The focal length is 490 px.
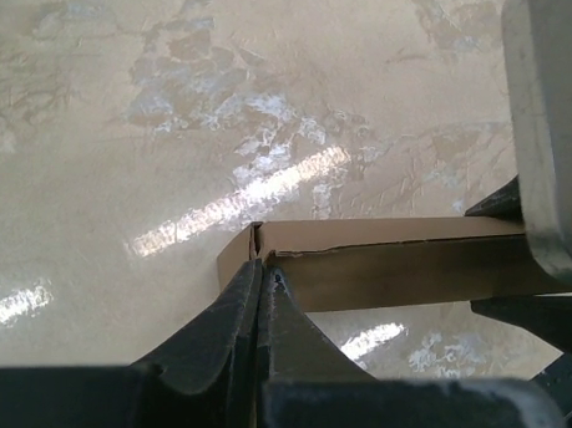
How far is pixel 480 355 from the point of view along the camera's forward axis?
0.315 m

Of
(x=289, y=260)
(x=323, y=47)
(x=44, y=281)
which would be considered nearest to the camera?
(x=289, y=260)

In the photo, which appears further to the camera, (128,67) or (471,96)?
(471,96)

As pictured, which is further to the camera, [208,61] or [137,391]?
[208,61]

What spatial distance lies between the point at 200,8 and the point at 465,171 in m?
0.214

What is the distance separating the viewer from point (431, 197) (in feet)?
1.083

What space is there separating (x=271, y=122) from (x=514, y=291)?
0.615 feet

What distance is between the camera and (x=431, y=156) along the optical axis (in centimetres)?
33.7

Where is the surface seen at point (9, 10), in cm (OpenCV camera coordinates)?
(-16.8, -12.4, 28.9)

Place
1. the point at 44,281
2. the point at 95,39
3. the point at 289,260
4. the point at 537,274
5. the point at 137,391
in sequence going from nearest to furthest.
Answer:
the point at 137,391 < the point at 289,260 < the point at 537,274 < the point at 44,281 < the point at 95,39

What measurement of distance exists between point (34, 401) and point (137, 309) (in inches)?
9.94

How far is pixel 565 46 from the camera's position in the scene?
48mm

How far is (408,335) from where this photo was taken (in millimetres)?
307

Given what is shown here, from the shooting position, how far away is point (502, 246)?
0.554ft

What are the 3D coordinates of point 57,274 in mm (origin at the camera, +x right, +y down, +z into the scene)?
(-125, 33, 267)

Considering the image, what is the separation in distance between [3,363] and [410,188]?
0.855 feet

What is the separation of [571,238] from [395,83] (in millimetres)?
311

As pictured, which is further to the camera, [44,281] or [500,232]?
[44,281]

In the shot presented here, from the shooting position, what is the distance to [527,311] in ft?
0.514

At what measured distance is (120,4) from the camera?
0.306 m

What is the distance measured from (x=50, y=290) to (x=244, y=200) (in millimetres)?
119

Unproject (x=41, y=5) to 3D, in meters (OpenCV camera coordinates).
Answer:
(-0.151, -0.129, 0.294)

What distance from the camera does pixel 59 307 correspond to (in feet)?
0.866
